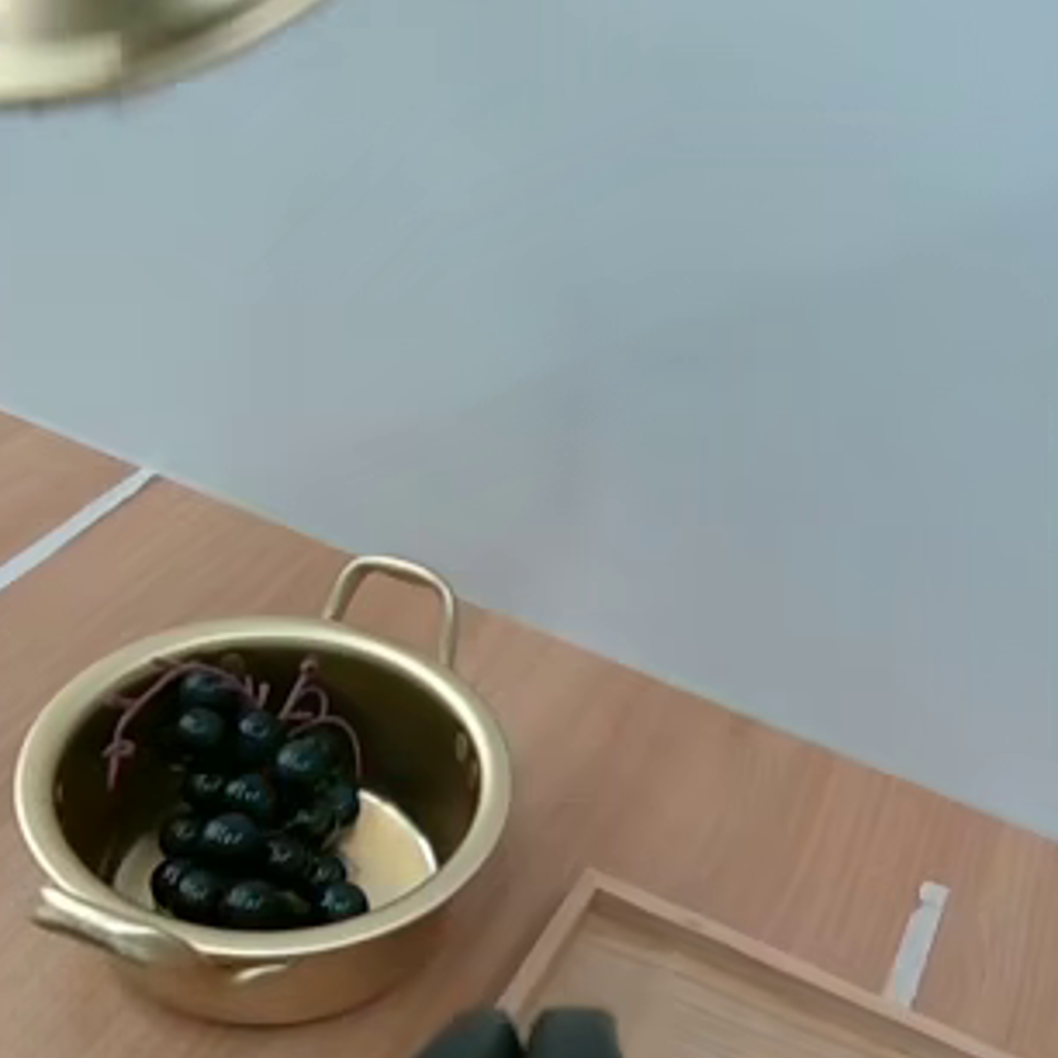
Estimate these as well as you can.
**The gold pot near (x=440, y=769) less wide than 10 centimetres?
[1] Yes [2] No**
2

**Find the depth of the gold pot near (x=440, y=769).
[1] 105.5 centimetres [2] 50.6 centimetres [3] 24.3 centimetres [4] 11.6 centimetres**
2

